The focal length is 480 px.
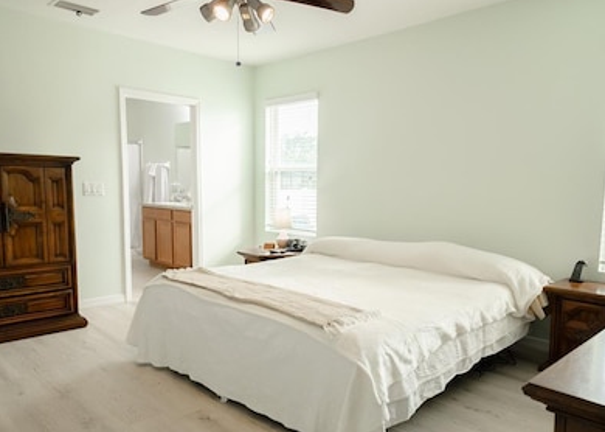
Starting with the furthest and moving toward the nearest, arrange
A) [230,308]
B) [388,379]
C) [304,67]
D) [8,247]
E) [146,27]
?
[304,67], [146,27], [8,247], [230,308], [388,379]

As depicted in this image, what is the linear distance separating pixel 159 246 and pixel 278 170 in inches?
82.0

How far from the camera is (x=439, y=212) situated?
394 centimetres

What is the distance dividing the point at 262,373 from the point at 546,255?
7.32ft

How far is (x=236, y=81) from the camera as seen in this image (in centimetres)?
545

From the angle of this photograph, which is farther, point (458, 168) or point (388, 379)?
point (458, 168)

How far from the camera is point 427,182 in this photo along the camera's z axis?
4024 mm

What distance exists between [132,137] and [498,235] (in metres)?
5.70

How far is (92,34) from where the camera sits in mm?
4359

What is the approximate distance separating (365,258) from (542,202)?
1375mm

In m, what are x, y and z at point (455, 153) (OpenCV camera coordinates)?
(1.22, -0.50, 3.83)

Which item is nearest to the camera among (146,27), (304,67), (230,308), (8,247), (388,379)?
(388,379)

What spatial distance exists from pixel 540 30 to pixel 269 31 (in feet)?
7.12

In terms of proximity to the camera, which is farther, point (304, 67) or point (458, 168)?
point (304, 67)

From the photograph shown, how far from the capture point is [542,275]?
3.17 metres

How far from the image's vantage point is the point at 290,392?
2224mm

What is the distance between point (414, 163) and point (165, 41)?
2.63 m

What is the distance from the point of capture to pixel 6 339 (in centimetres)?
351

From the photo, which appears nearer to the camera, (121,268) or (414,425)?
(414,425)

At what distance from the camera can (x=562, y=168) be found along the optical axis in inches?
129

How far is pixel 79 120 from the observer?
434 cm

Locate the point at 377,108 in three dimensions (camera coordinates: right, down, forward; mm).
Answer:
(683, -965, 4358)

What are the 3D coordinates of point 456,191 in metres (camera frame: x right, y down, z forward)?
(1.24, -0.19, 3.83)
